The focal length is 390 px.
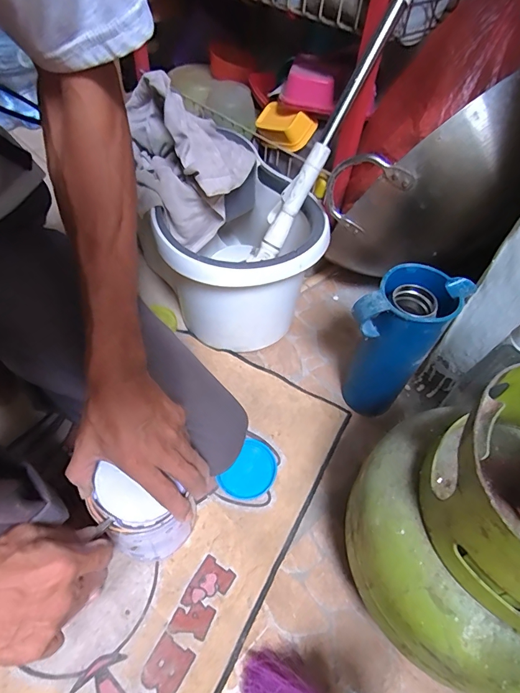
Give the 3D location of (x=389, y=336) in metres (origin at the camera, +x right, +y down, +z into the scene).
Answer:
(0.154, -0.012, 0.466)

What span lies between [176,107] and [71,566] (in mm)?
543

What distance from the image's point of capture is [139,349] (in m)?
0.359

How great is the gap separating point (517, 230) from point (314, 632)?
495 millimetres

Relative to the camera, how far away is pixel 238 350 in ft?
2.130

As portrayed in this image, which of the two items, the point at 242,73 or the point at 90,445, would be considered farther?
the point at 242,73

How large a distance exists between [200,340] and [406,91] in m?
0.512

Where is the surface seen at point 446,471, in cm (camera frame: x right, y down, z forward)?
(17.2, 11.6, 36.2)

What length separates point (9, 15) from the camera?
0.782ft

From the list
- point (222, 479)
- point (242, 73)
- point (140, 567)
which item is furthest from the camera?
point (242, 73)

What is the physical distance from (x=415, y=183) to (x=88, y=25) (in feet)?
1.276

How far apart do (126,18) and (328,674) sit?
59.6 cm

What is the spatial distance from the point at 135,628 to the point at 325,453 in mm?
306

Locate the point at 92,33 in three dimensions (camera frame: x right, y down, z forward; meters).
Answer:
(-0.111, -0.208, 0.261)

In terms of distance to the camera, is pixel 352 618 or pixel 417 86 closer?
pixel 352 618

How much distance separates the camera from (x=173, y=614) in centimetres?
42.9

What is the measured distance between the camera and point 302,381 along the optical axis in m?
0.639

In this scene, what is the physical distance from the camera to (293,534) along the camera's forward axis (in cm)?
49.0

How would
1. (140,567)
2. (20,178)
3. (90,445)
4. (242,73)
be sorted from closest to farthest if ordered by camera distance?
(90,445)
(20,178)
(140,567)
(242,73)

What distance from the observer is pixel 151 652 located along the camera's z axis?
1.329 feet

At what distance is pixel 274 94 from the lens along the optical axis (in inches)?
33.47

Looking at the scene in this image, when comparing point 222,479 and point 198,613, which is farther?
point 222,479

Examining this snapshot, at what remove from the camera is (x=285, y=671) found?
375 mm
